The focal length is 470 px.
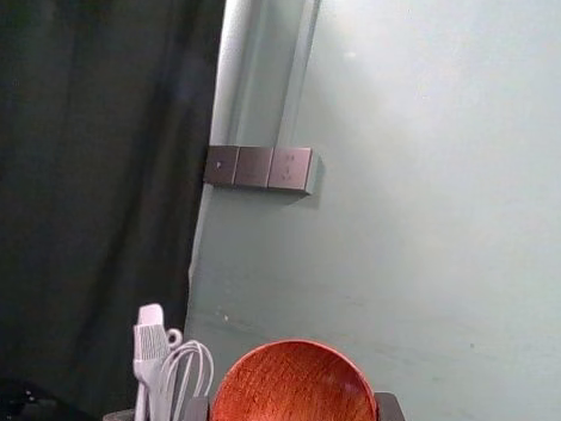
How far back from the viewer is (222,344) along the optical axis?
1012 millimetres

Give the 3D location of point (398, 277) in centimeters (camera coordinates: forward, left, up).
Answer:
(85.2, -21.2, -12.1)

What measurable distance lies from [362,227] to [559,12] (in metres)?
0.47

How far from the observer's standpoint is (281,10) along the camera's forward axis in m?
1.07

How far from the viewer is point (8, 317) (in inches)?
32.24

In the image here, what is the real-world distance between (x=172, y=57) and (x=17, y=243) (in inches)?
19.76

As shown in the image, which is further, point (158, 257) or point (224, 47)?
point (224, 47)

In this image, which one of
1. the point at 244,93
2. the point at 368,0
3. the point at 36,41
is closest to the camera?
the point at 36,41

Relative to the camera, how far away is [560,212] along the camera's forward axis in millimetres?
747

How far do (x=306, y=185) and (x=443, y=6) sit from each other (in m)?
0.41

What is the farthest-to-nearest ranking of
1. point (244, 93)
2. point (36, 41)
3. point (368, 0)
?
point (244, 93), point (368, 0), point (36, 41)

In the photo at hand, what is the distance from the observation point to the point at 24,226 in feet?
2.72

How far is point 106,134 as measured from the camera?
0.93m

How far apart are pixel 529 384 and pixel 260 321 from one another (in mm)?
496

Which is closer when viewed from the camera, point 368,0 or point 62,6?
point 62,6

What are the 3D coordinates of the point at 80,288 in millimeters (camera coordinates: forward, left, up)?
(913, 400, -155)

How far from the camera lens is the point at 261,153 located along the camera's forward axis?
98.1cm

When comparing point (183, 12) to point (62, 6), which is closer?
point (62, 6)

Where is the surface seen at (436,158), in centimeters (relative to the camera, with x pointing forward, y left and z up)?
(85.2, -27.5, 9.2)

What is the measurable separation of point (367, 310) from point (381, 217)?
175mm

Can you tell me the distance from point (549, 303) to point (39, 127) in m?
0.91

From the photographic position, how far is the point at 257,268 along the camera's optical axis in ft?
3.27

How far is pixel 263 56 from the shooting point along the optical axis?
107.3cm
